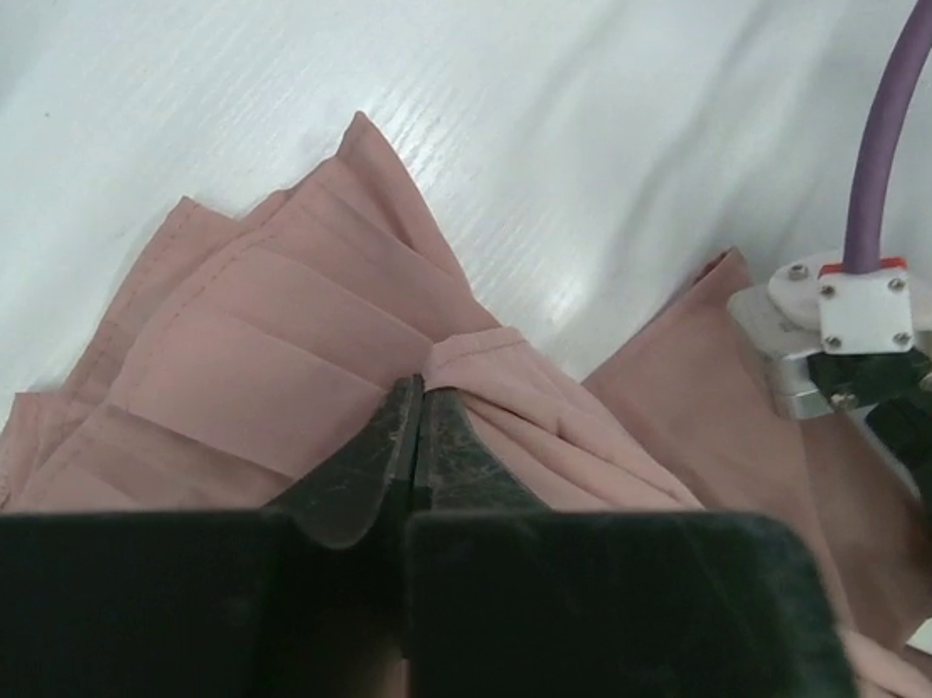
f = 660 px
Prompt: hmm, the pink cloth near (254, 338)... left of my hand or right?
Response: left

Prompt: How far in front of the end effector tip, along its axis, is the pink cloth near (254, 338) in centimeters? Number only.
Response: 3.0

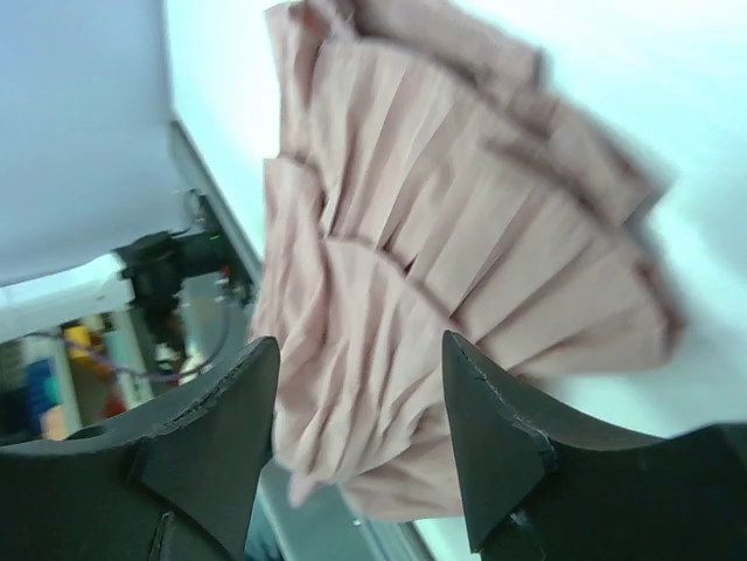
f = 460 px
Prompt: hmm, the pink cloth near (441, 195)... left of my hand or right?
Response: right

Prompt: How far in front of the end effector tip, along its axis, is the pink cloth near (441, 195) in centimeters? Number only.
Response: 12.9

